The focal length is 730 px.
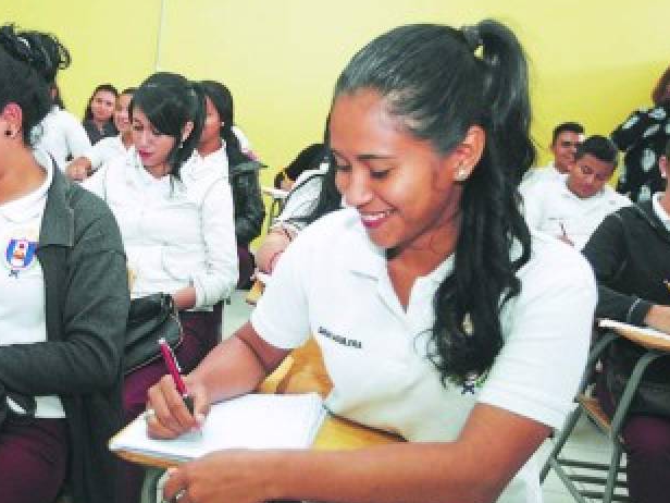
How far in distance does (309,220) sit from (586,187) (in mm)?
2335

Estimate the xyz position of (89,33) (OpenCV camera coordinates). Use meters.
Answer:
(-2.22, -1.97, 6.46)

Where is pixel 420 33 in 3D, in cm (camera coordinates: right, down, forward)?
(11, -29, 103)

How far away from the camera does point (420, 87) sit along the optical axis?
99cm

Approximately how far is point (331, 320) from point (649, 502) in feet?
5.16

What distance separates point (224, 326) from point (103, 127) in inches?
97.6

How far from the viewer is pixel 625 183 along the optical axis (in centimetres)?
513

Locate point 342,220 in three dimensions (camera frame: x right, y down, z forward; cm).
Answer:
(1, -5, 124)

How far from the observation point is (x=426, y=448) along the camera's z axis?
3.08 feet

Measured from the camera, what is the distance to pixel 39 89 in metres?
1.51

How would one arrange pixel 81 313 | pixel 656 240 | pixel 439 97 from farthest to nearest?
pixel 656 240
pixel 81 313
pixel 439 97

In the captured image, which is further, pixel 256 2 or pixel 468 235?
pixel 256 2

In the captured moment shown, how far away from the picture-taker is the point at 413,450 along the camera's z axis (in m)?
0.93

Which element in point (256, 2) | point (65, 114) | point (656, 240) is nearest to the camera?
point (656, 240)

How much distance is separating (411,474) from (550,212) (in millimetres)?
3601

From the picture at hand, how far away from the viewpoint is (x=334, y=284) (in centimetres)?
115

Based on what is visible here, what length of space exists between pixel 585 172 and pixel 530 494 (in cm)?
331

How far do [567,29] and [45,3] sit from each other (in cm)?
462

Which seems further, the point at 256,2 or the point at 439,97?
the point at 256,2

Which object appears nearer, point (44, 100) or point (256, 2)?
point (44, 100)

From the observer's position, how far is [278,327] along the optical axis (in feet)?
4.09

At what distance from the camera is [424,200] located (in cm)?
103

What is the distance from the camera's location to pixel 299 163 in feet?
19.1
